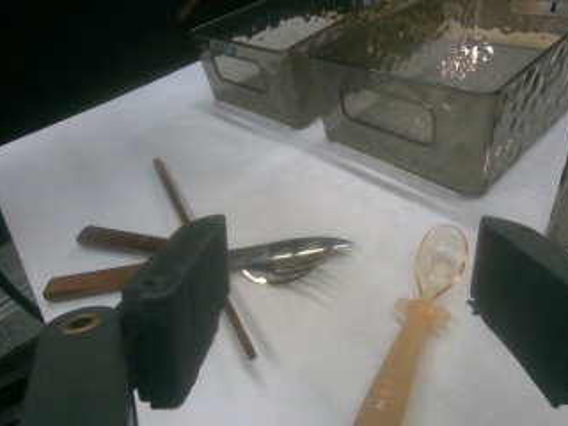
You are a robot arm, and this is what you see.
How much distance separates the camera from the spot at pixel (36, 52) (m)? Format: JSON
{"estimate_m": 1.045}

Let me know the depth of the wooden-handled knife at (295, 249). Answer in m. Format: JSON
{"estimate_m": 0.244}

What is the depth value of the translucent orange spoon at (435, 258) (m)? Format: JSON
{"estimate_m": 0.224}

Give me the depth of the spot at pixel (132, 206). Answer in m. Format: JSON
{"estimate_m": 0.332}

Find the depth of the spot at pixel (393, 29). Answer in m. Format: JSON
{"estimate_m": 0.345}

